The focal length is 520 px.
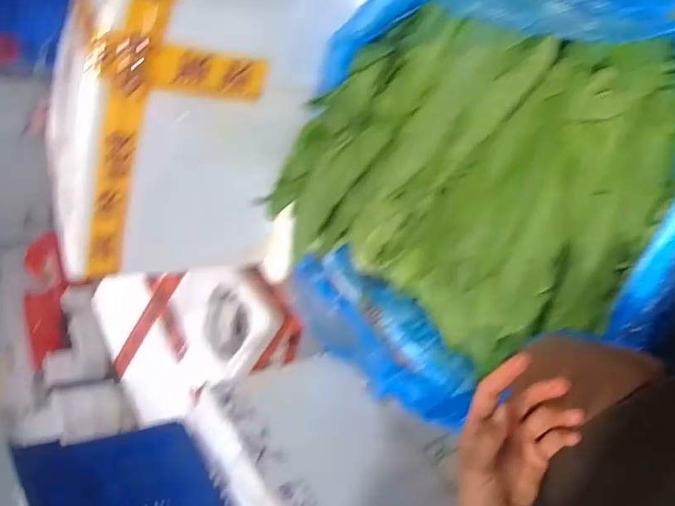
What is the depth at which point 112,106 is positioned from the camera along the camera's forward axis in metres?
0.557

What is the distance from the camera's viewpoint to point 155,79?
55.8 centimetres

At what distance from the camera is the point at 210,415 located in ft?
2.349

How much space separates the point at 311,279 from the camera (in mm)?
838

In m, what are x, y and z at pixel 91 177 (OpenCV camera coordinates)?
(-0.323, -0.084, 0.599)

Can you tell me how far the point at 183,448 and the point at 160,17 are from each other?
0.606m

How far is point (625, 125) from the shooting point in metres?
0.449

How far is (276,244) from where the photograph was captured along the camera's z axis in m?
0.869

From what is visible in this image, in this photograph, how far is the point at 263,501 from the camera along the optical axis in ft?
2.041

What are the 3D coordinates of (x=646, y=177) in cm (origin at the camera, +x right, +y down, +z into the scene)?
(30.7, -7.6, 44.5)

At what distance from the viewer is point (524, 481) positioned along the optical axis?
371mm

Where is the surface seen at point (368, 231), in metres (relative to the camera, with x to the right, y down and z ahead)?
(0.041, -0.028, 0.672)

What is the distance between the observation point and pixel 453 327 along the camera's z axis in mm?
674
